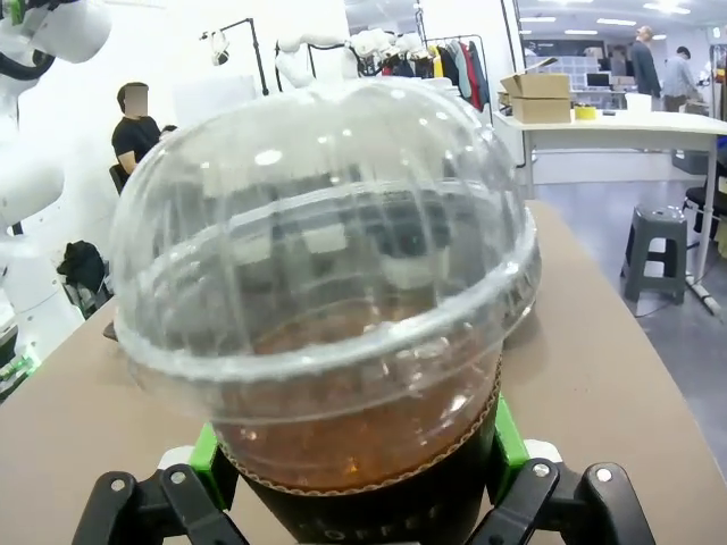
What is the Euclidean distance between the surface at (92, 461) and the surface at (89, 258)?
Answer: About 102.3 inches.
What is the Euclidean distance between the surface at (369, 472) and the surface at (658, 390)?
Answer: About 8.7 inches.
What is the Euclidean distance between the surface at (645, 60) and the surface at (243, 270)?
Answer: About 227.8 inches.
